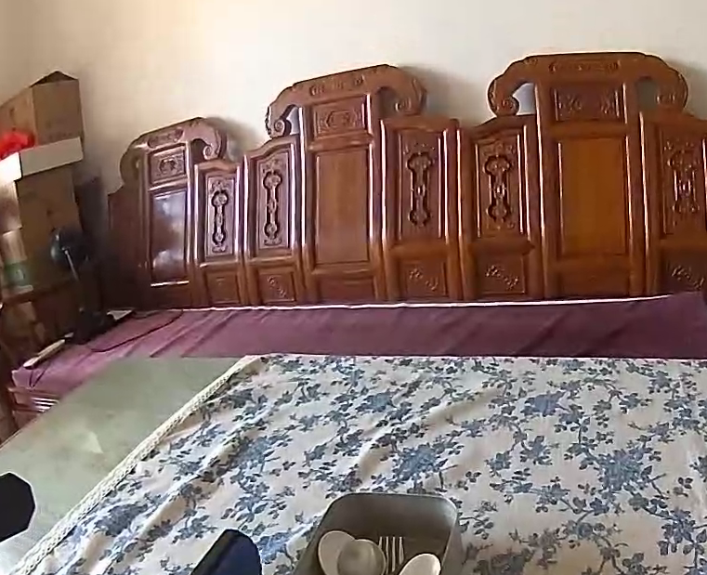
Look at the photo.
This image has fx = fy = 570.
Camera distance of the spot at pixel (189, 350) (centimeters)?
152.8 cm.
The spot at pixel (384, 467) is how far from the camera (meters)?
0.641 m.
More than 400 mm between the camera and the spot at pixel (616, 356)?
Yep.
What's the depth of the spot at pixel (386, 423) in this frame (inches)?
29.2 in.
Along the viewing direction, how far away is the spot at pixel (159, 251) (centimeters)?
205.1 cm.
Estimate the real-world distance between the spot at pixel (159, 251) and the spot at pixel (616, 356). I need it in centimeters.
162.9 cm.
